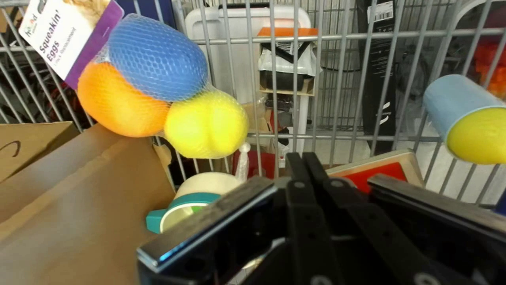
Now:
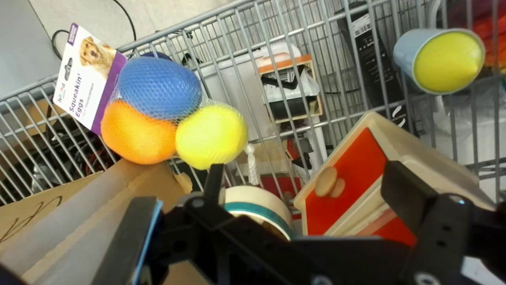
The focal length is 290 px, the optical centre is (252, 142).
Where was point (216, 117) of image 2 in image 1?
[219, 113]
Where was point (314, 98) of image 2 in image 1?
[311, 77]
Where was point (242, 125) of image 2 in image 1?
[243, 125]
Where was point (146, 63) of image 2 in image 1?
[149, 30]
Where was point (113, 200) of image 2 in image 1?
[82, 170]
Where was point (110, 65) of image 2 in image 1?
[100, 13]
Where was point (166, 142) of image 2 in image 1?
[155, 123]
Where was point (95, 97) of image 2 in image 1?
[75, 46]
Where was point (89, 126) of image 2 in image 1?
[63, 76]
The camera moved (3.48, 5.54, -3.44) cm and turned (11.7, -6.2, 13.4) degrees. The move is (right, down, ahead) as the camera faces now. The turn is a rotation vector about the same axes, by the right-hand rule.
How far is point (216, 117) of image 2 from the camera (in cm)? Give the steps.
Same point in image 1: (219, 113)
Lens distortion: small
Corrected for the turn = (219, 113) rotated by (-11.7, 6.2, -13.4) degrees = (251, 177)
Disparity in y = 177 - 117 = 60 px
Pixels from centre = 177 - 142 = 35 px
Depth = (focal length · move down - pixels from centre · move ahead) / disparity = (290 · 5.54 - 35 · (-3.44)) / 60 = (1606.6 - (-120.4)) / 60 = 1727 / 60 = 28.8 cm
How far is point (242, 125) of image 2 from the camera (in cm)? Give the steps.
Same point in image 1: (243, 125)
Lens distortion: small
Corrected for the turn = (243, 125) rotated by (-11.7, 6.2, -13.4) degrees = (278, 183)
Disparity in y = 183 - 125 = 58 px
Pixels from centre = 183 - 142 = 41 px
Depth = (focal length · move down - pixels from centre · move ahead) / disparity = (290 · 5.54 - 41 · (-3.44)) / 58 = (1606.6 - (-141.04)) / 58 = 1747.64 / 58 = 30.1 cm
